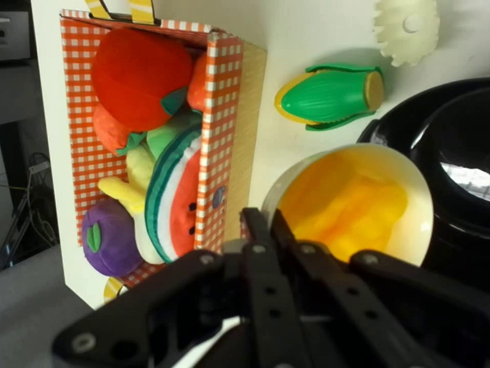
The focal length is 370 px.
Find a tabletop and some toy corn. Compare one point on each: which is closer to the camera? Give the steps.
Tabletop: pixel (311, 36), depth ≈ 29.0 cm
Toy corn: pixel (326, 96), depth ≈ 25.9 cm
Compare the depths: 25.9 < 29.0
Closer: toy corn
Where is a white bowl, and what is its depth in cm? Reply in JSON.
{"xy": [418, 224], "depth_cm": 18.6}
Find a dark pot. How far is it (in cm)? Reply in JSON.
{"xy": [464, 122], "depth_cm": 23.6}
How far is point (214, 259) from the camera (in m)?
0.12
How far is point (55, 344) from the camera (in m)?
0.08
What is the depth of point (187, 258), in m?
0.12
